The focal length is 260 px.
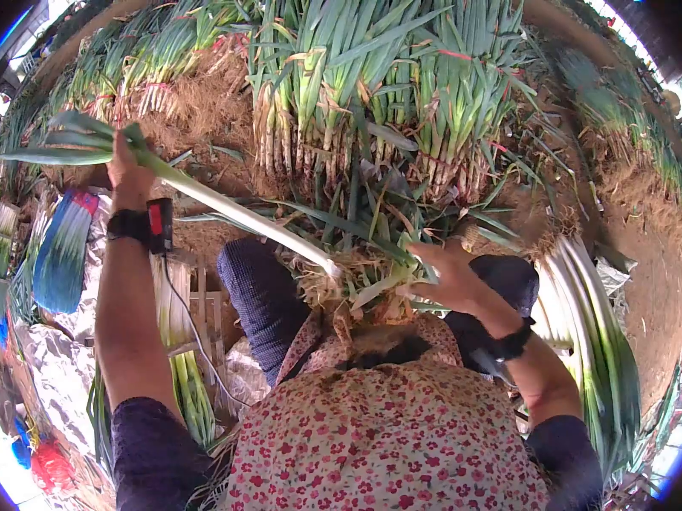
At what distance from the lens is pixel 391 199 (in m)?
0.835

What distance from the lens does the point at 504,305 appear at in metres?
0.308

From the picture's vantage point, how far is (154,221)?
10.09 inches

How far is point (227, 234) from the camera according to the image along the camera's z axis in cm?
92.2

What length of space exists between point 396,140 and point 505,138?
0.659 meters

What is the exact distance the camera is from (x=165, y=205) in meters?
0.265

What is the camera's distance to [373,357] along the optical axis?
30.5cm

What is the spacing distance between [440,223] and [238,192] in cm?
75.5

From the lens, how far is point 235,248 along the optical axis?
0.453 meters

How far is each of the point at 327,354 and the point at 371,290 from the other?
388 millimetres

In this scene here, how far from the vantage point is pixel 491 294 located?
0.317m

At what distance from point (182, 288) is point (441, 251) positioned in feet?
2.242

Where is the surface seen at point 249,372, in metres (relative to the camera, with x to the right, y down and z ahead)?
(-0.322, 0.413, 0.820)

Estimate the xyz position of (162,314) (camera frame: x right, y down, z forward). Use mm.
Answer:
(-455, 147, 546)

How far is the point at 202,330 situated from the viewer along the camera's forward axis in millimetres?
672

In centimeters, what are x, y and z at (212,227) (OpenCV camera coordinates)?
(-48.6, -10.7, 90.6)

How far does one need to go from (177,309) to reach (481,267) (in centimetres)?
82.9

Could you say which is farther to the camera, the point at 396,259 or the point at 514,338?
the point at 396,259

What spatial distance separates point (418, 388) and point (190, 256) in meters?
0.717
